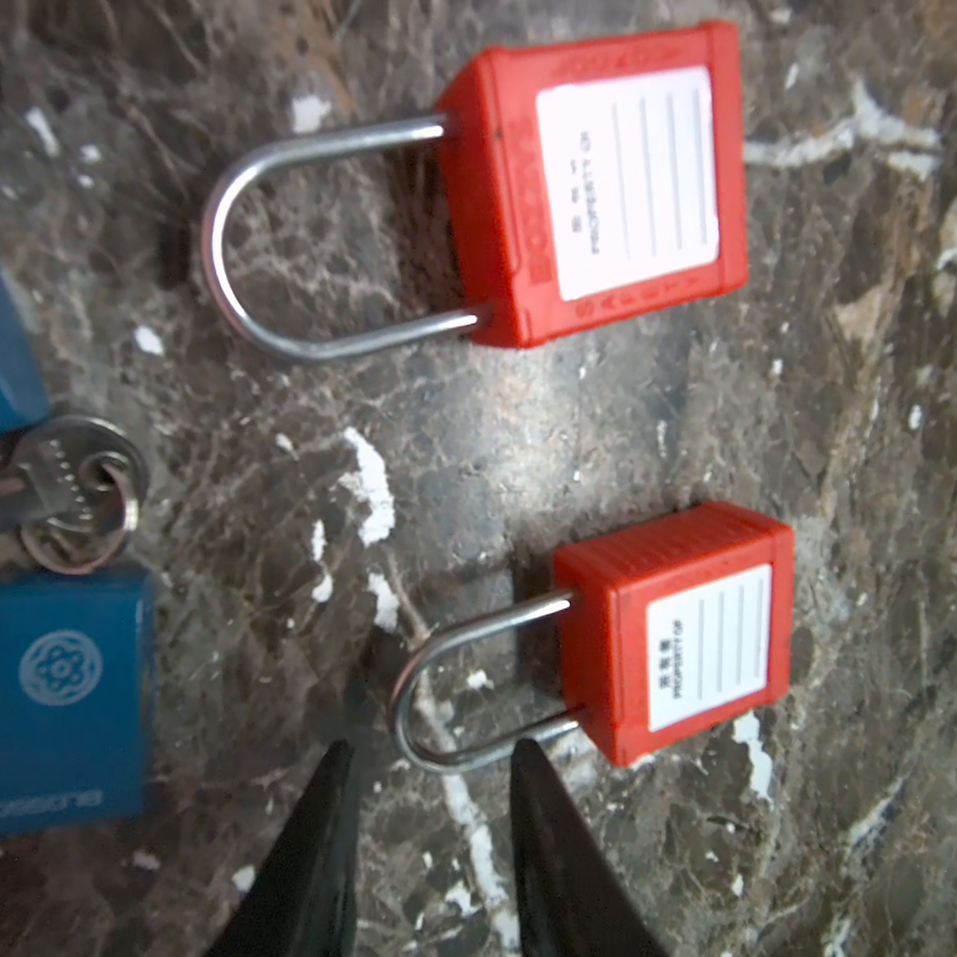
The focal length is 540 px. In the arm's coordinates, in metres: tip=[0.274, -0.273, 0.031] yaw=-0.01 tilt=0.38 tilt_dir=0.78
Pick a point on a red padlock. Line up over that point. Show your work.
Red padlock: pixel (675, 638)
Going straight down, the gripper lands at: (410, 730)
Offset right in the picture ≈ 0.050 m
Offset up in the picture ≈ 0.016 m
Picture right, in the arm's axes = (cos(yaw), sin(yaw)) = (cos(-0.01), sin(-0.01)) = (1.000, -0.010)
Picture up, in the arm's axes = (-sin(yaw), cos(yaw)) = (0.010, 1.000)
Move = offset right · picture right + offset up · picture up = 0.050 · (1.000, -0.010) + 0.016 · (0.010, 1.000) = (0.050, 0.015) m
Goal = tip + move = (0.274, -0.273) + (0.050, 0.015) = (0.324, -0.258) m
Distance to move = √(0.050² + 0.015²) = 0.052 m
Already lined up (within 0.02 m)? 0.052 ≥ 0.02, so no
